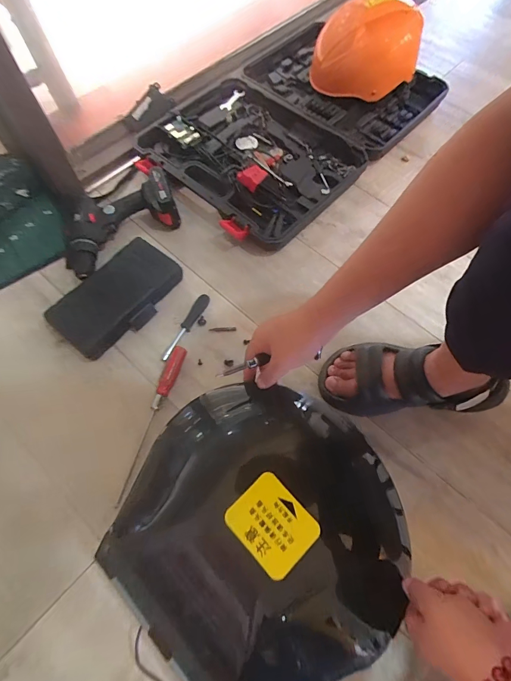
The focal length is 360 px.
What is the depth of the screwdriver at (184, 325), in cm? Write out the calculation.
Edge pixels: (206, 294), (165, 361)
Actual size across the line of sight: about 13.9 cm
Size in pixels = sqrt((206 - 165)^2 + (361 - 294)^2) = 79 px
Depth = focal length * actual size / size in pixels = 360 * 13.9 / 79 = 63.3 cm
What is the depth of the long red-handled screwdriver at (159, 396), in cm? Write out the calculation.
Edge pixels: (185, 349), (115, 507)
Actual size across the line of sight: about 26.9 cm
Size in pixels = sqrt((185 - 115)^2 + (507 - 349)^2) = 173 px
Depth = focal length * actual size / size in pixels = 360 * 26.9 / 173 = 56.0 cm
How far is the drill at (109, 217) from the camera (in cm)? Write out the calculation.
Edge pixels: (65, 252), (172, 194)
Actual size across the line of sight: about 23.5 cm
Size in pixels = sqrt((172 - 65)^2 + (252 - 194)^2) = 122 px
Depth = focal length * actual size / size in pixels = 360 * 23.5 / 122 = 69.3 cm
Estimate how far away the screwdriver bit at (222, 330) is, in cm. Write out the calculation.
Edge pixels: (208, 330), (236, 329)
Actual size across the line of sight: about 4.9 cm
Size in pixels = sqrt((236 - 208)^2 + (330 - 329)^2) = 28 px
Depth = focal length * actual size / size in pixels = 360 * 4.9 / 28 = 63.0 cm
